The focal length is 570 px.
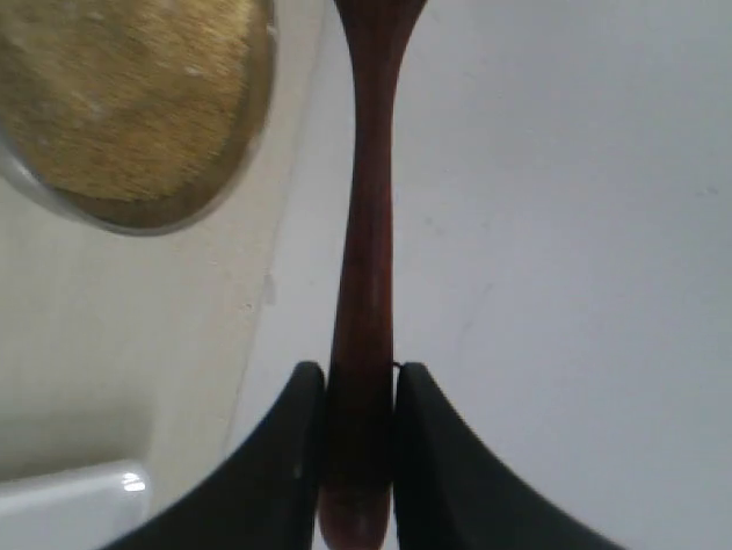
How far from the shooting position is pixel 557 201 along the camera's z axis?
1.151 feet

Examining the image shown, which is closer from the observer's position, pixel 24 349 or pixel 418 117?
pixel 24 349

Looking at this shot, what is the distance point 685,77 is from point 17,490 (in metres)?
0.40

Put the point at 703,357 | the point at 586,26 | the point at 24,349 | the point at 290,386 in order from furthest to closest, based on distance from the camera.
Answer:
1. the point at 586,26
2. the point at 703,357
3. the point at 24,349
4. the point at 290,386

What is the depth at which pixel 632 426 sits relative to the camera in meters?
0.33

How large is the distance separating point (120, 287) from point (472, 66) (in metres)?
0.26

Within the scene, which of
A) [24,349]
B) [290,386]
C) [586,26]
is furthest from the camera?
[586,26]

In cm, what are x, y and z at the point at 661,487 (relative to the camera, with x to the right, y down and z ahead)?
(16.4, 11.8, 32.6)

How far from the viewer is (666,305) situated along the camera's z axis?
1.075 ft

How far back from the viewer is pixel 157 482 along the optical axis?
36.3cm

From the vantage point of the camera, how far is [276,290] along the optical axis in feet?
1.39

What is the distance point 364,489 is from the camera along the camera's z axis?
10.2cm

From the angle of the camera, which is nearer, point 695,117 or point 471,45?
point 695,117

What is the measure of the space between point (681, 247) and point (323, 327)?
9.04 inches

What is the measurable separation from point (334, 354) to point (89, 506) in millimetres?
267

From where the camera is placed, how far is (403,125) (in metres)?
0.39

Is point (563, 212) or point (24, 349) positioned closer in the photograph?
point (24, 349)

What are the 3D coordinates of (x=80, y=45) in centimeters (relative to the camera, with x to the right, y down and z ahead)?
(-9.7, -7.8, 19.2)

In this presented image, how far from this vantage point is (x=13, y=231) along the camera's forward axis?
0.750ft

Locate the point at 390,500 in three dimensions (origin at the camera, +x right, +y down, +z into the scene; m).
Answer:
(0.004, 0.041, 0.107)

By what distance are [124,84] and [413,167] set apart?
0.696 feet

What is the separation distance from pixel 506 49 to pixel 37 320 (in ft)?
1.01

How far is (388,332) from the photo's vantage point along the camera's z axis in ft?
0.36
